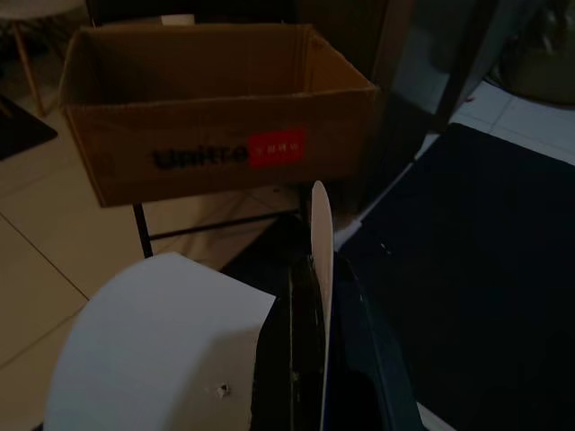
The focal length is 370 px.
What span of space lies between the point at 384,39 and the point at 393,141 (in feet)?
1.071

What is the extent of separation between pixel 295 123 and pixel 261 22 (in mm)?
415

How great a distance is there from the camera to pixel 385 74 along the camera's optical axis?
0.777 metres

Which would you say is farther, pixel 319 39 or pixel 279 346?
pixel 319 39

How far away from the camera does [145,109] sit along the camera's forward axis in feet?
1.504

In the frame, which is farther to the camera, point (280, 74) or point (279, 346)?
point (280, 74)

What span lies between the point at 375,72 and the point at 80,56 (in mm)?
561

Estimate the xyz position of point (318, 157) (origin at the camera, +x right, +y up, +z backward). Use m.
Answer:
(0.049, 0.087, -0.601)

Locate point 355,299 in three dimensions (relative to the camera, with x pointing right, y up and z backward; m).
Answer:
(0.014, -0.018, -0.075)

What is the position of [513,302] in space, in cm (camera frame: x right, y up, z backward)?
(55.9, -22.6, -91.0)

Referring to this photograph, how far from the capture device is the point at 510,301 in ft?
2.993

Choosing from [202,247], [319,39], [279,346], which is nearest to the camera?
[279,346]

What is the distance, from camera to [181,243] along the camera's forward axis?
1001 millimetres

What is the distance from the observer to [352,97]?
0.537 meters

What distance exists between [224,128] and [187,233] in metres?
0.384

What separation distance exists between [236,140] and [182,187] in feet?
0.379

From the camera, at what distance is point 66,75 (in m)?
0.499

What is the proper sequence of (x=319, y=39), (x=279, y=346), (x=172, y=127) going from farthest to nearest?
(x=319, y=39) → (x=172, y=127) → (x=279, y=346)

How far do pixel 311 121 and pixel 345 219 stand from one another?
59.4 centimetres

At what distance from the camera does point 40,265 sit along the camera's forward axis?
93.1 centimetres

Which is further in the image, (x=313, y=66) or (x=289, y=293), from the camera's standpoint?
(x=313, y=66)

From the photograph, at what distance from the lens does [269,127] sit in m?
0.530

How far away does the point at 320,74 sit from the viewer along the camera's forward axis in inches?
28.89
